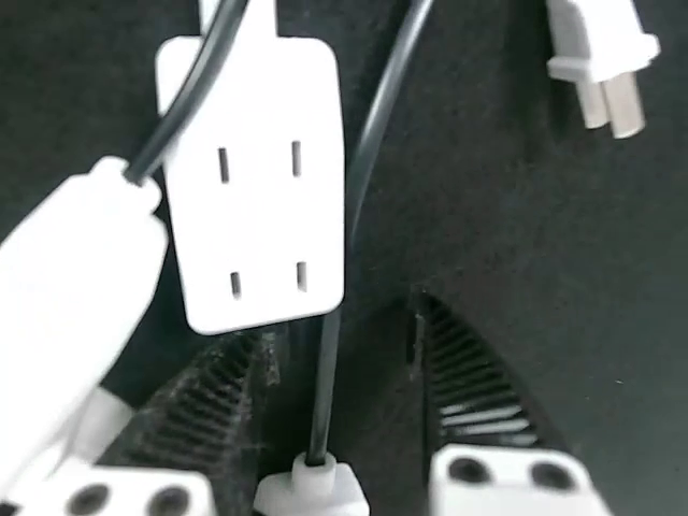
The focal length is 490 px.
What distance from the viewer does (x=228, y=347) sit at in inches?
4.22

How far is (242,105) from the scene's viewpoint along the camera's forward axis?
0.087 metres

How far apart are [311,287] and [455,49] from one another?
61 mm

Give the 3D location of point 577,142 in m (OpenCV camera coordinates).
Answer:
(0.062, -0.028, 0.128)

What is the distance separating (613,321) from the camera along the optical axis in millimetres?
159

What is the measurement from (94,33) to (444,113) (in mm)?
74

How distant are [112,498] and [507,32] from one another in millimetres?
118

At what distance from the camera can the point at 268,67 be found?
0.086 meters

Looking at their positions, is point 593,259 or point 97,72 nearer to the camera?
point 97,72

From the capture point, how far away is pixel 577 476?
7.4 cm

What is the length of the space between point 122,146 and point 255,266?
3.6cm

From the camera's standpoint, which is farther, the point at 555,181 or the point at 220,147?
the point at 555,181

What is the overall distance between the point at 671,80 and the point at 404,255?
0.277 ft

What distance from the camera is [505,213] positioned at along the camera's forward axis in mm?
130

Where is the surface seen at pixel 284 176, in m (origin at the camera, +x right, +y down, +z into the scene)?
(-0.010, -0.014, 0.094)

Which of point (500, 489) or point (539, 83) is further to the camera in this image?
point (539, 83)

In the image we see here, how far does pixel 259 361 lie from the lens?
0.108 metres

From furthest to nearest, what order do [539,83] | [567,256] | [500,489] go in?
1. [567,256]
2. [539,83]
3. [500,489]

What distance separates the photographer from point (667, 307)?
16.6 cm

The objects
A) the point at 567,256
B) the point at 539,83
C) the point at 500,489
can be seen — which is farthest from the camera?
the point at 567,256

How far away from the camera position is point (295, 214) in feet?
0.320

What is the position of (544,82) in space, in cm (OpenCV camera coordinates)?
(5.0, -4.1, 11.8)
